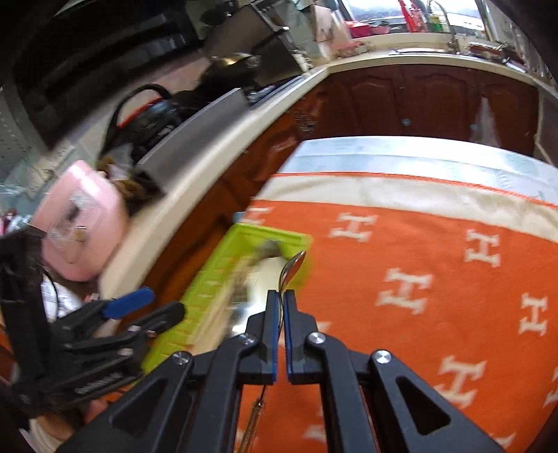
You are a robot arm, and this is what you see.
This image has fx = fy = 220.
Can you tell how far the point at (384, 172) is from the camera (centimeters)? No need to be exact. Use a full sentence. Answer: Relative to the camera, the point at (384, 172) sits at a depth of 30 cm.
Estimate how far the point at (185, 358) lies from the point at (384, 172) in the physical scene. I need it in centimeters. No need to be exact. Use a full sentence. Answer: The straight-line distance between the point at (384, 172) and the point at (185, 358) is 35 cm.
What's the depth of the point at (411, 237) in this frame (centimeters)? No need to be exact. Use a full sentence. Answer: The camera sees the point at (411, 237) at a depth of 22 cm.
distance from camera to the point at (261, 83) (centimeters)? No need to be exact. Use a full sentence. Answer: The distance between the lens and the point at (261, 83) is 85 cm.
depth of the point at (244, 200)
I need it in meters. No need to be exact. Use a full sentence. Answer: The point at (244, 200) appears at a camera distance of 0.51 m.
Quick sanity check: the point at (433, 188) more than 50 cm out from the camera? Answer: No.
